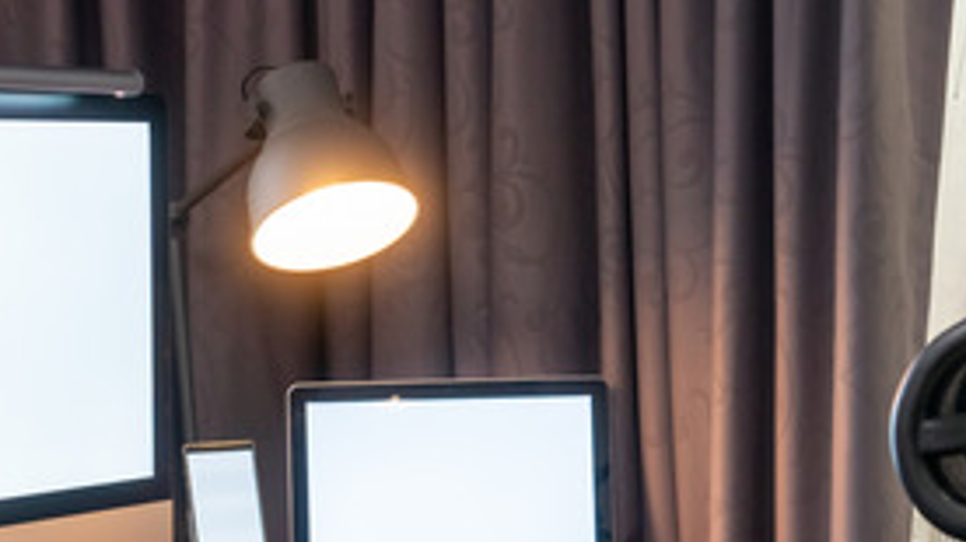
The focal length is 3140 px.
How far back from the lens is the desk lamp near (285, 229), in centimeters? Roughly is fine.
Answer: Somewhere near 289 centimeters.
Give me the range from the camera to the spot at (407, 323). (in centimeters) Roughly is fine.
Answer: Roughly 304 centimeters from the viewpoint.
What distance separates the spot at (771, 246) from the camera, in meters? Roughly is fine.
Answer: Estimated at 2.81 meters.
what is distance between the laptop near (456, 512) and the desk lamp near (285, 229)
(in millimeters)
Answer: Straight line: 304 millimeters.
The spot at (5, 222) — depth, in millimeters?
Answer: Looks like 2738 millimeters.
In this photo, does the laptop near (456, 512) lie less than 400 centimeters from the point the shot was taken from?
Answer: yes
